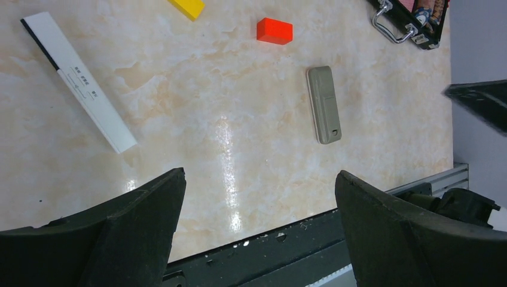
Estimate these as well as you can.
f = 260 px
Which object lies further away from the lens, the white bar or the table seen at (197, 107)?
a) the table b) the white bar
=> a) the table
Not the length, the width: how wide is the white bar?
a) 15 mm b) 5 mm c) 25 mm d) 9 mm
=> c) 25 mm
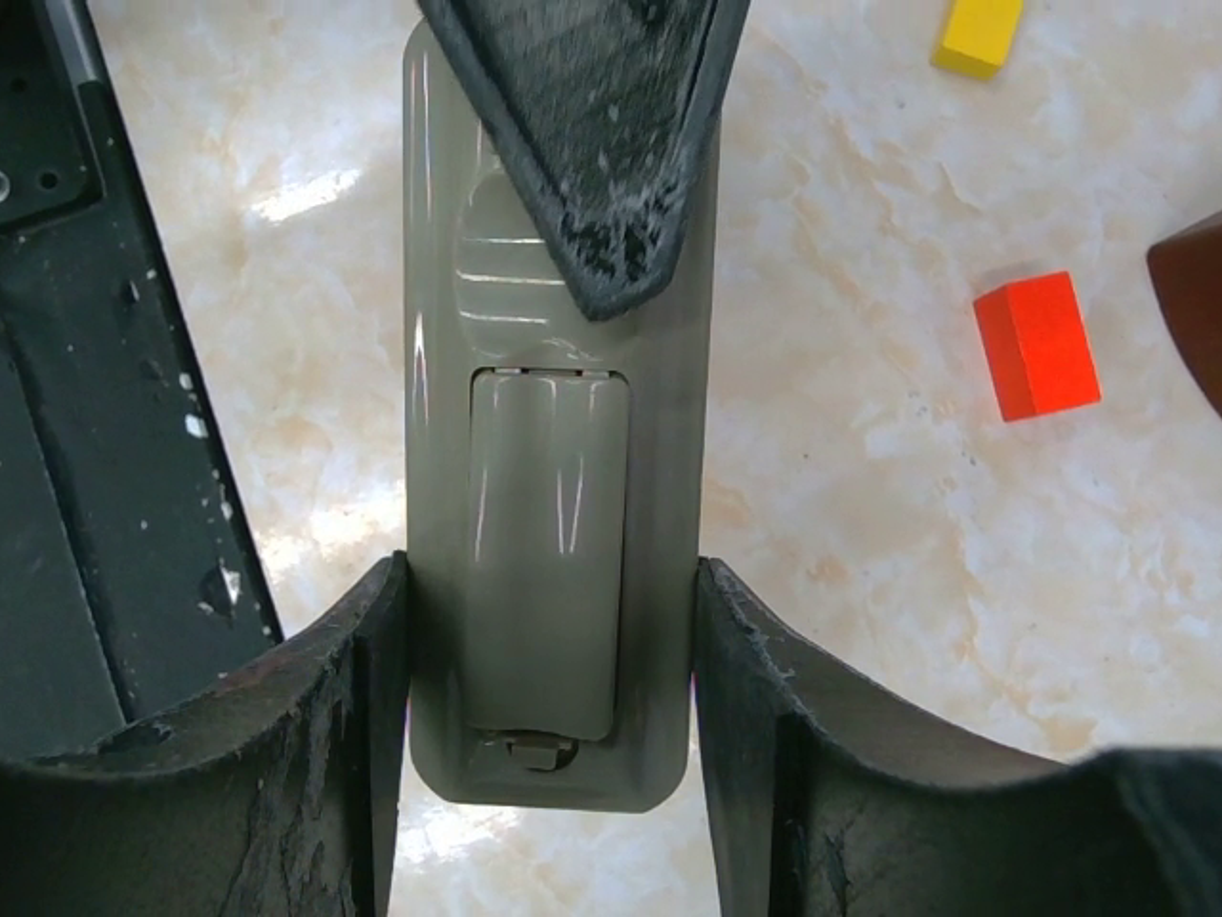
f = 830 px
Which object lies further away from the lens, the mottled beige table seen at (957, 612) or the matching grey battery cover?
a) the matching grey battery cover b) the mottled beige table
=> b) the mottled beige table
Not the length, the width: how wide is the matching grey battery cover?
a) 37 mm b) 60 mm c) 98 mm d) 23 mm
=> d) 23 mm
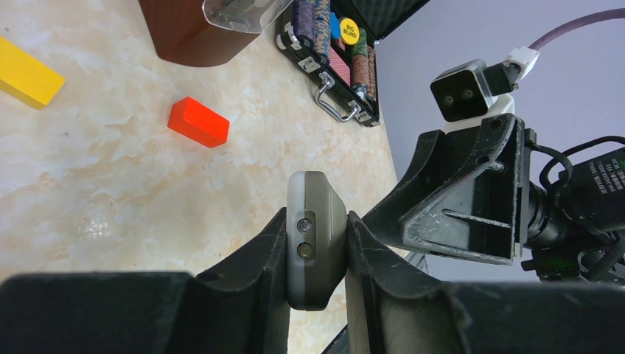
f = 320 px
Not the length, the width: how wide is the red-orange block?
a) 35 mm b) 118 mm c) 219 mm d) 64 mm
=> a) 35 mm
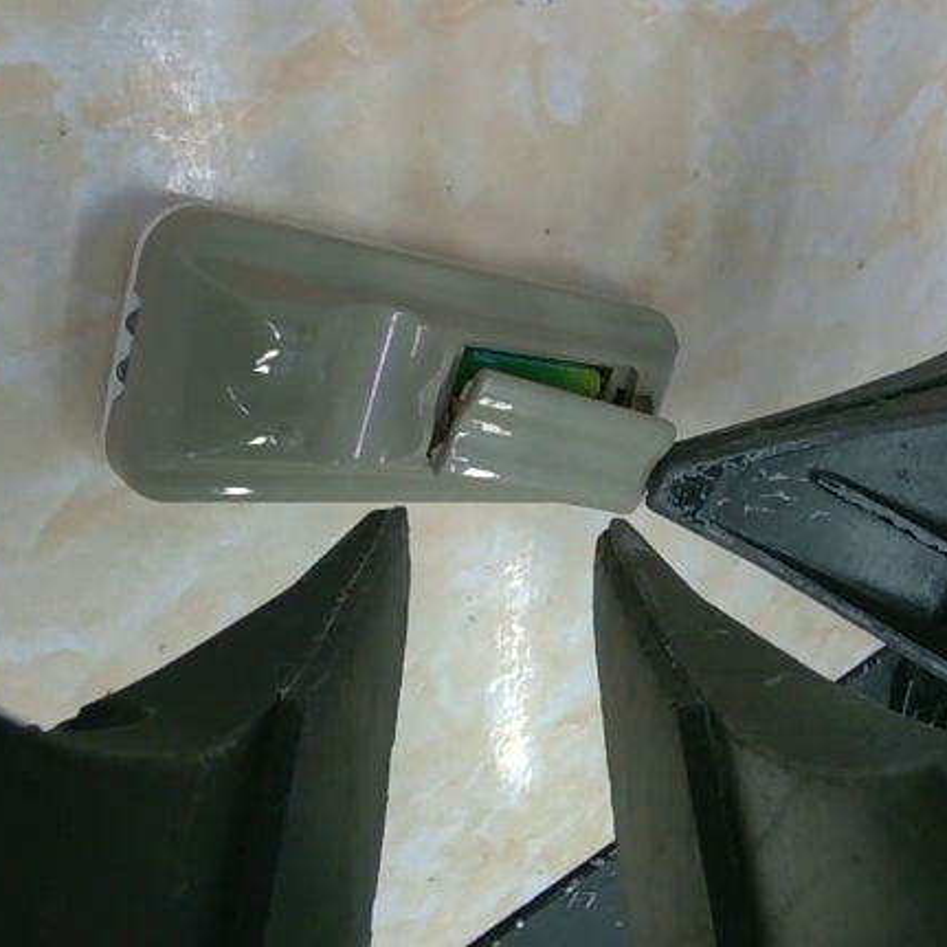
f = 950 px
Not the length, the width: how wide is the cover?
a) 22 mm b) 10 mm c) 49 mm
=> a) 22 mm
